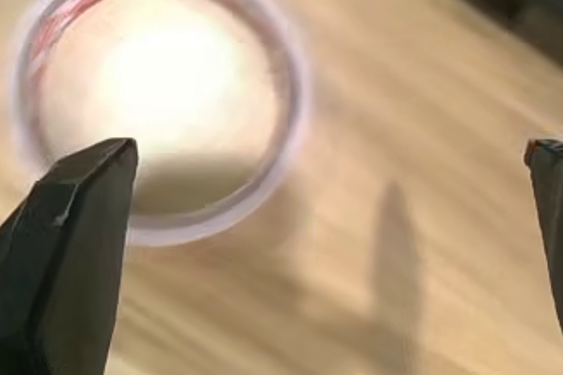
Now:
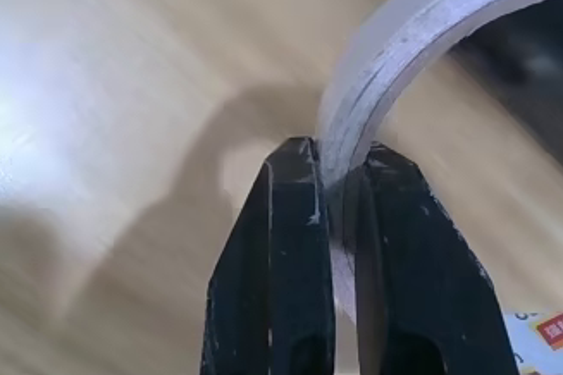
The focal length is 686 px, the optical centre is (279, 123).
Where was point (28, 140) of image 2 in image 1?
[63, 100]
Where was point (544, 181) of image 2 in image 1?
out of view
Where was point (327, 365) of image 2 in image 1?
on the gripper
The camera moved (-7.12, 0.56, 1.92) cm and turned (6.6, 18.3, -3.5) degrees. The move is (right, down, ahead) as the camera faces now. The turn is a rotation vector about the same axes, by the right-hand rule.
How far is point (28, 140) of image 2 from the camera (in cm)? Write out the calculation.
Same point in image 1: (63, 100)
Lens distortion: small
With the camera's turn undone = (63, 100) rotated by (-6.6, -18.3, 3.5) degrees = (-216, 160)
Disparity in x = -216 - 28 = -244 px
Pixels from centre = -216 - 279 = -495 px
Depth = (focal length * move right - pixels from centre * move ahead) / disparity = (686 * (-7.12) - (-495) * 1.92) / (-244) = (-4884.32 - (-950.4)) / (-244) = -3933.92 / (-244) = 16.1 cm
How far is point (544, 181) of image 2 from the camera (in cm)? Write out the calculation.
Same point in image 1: out of view, so can't triangulate
Depth by eye ~ 23.6 cm
